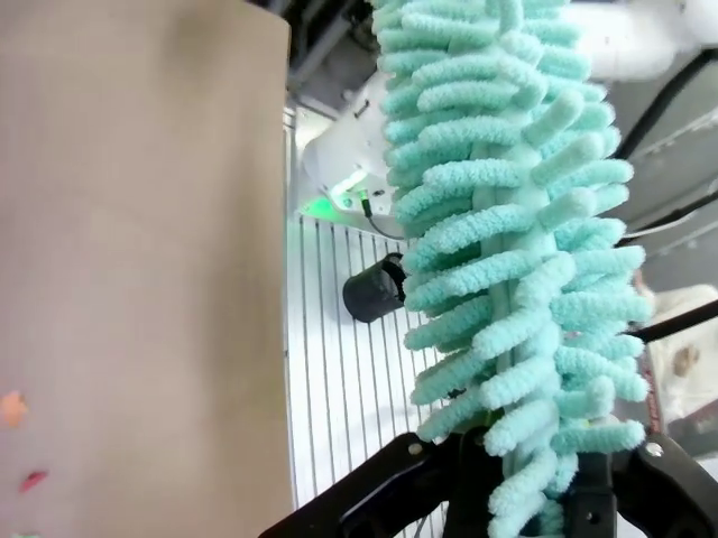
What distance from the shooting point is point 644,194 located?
83.05 inches

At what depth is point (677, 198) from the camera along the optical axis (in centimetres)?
196.3

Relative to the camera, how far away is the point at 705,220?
5.946 ft

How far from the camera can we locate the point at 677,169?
1.987 meters

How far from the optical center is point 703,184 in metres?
1.852

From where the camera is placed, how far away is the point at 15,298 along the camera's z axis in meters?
0.194

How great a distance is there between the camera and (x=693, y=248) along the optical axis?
1842 millimetres
